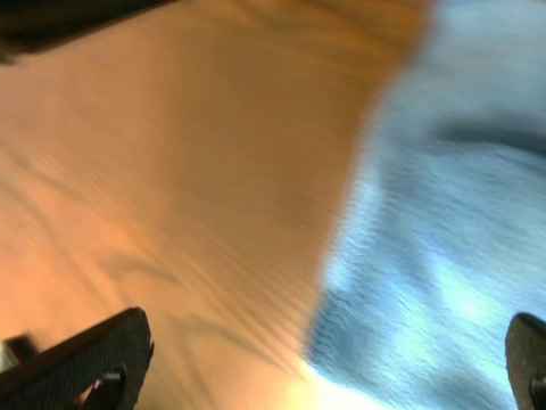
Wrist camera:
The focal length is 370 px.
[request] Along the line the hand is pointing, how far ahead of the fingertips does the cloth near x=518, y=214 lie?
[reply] 6 cm
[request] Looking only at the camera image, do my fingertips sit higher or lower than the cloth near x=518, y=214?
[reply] Lower
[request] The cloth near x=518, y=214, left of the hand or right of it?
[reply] Right
